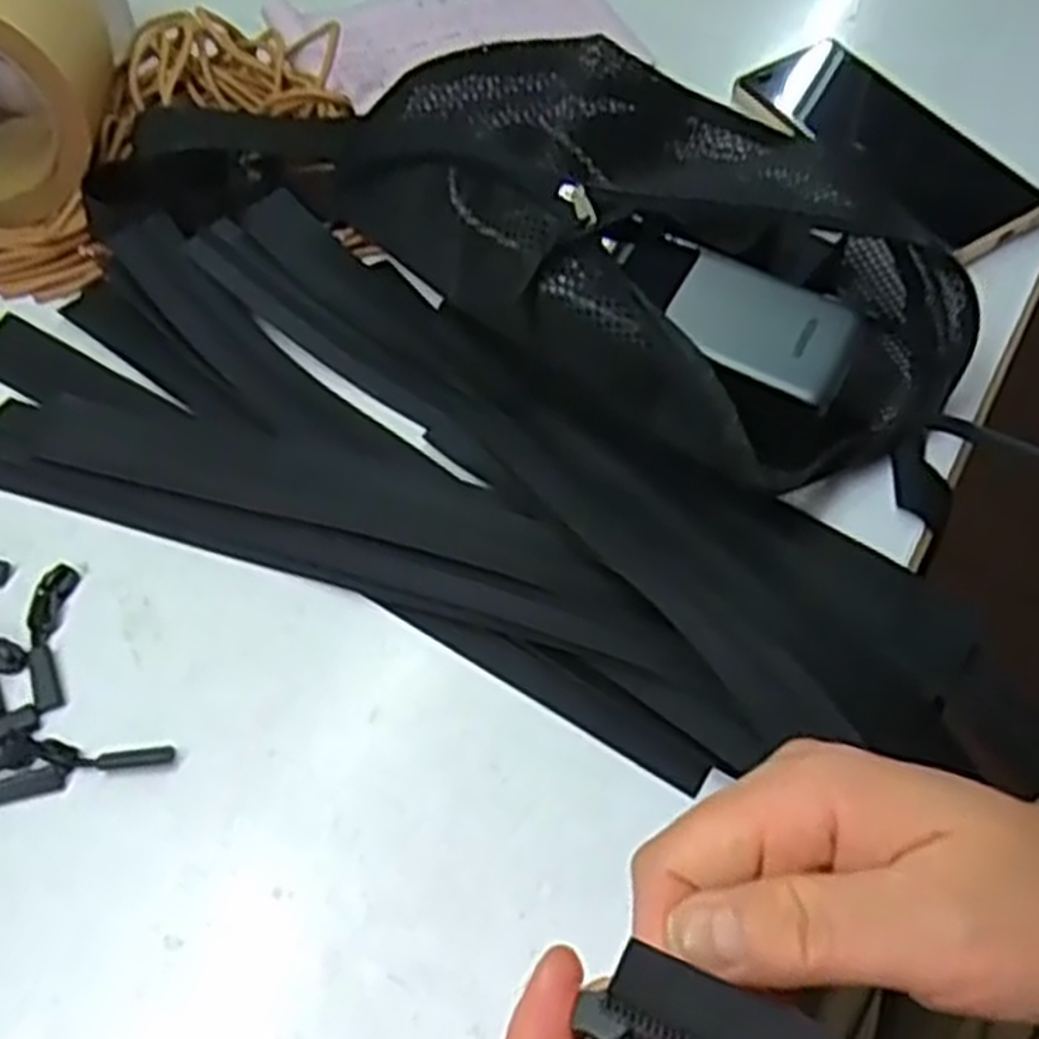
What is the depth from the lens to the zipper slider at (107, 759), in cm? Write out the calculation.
Opposite edges: (36, 752), (175, 760)
Physical span parallel to the image plane ~ 4.7 cm
Span in pixels = sqrt((175 - 36)**2 + (760 - 752)**2) = 139 px
Focal length ~ 1060 px
Depth = focal length * physical span / span in pixels = 1060 * 4.7 / 139 = 35.8 cm
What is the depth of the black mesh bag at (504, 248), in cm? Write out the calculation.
Opposite edges: (139, 118), (936, 422)
Physical span parallel to the image plane ~ 38.4 cm
Span in pixels = sqrt((936 - 139)**2 + (422 - 118)**2) = 853 px
Depth = focal length * physical span / span in pixels = 1060 * 38.4 / 853 = 47.7 cm
